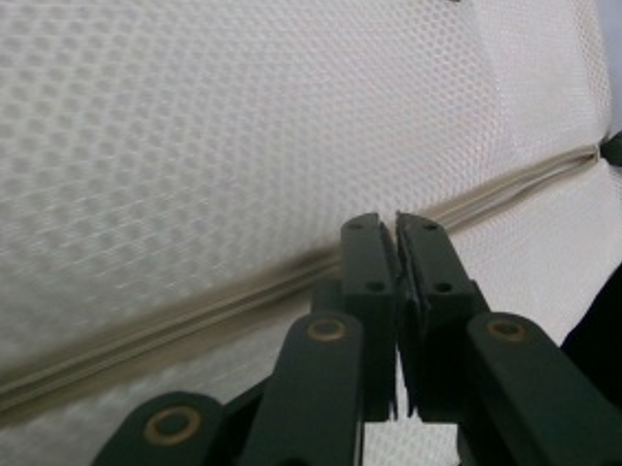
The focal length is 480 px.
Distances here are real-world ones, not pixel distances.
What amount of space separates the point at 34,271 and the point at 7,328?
1.2cm

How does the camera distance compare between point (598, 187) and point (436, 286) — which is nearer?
point (436, 286)

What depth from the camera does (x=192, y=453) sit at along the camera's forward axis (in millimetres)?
53

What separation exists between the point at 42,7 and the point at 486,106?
18.9 centimetres

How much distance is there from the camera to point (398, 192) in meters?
0.178

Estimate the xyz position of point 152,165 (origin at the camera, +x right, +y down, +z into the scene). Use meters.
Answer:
(-0.038, -0.016, 0.117)

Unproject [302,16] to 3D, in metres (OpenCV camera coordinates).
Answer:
(-0.003, -0.069, 0.152)

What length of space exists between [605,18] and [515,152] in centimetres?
25.9

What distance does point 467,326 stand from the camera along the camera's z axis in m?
0.070

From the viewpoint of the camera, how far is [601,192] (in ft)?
1.028

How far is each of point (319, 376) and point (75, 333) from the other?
2.61 inches

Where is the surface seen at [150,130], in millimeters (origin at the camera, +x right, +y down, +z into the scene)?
(-38, -25, 117)

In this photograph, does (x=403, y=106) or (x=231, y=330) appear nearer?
(x=231, y=330)

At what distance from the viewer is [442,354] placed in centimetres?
7.7

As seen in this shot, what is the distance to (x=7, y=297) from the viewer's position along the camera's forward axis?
0.317 feet

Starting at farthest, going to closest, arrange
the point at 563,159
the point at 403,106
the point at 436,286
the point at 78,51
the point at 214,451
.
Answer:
the point at 563,159 > the point at 403,106 > the point at 78,51 > the point at 436,286 > the point at 214,451

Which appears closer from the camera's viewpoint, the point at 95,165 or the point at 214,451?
the point at 214,451

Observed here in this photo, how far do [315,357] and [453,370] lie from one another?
26 millimetres

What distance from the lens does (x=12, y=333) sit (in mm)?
97

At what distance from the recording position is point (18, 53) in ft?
0.329

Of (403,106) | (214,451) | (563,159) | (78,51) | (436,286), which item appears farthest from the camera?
(563,159)

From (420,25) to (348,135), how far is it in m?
0.071

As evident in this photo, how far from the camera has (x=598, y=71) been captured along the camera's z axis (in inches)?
12.60
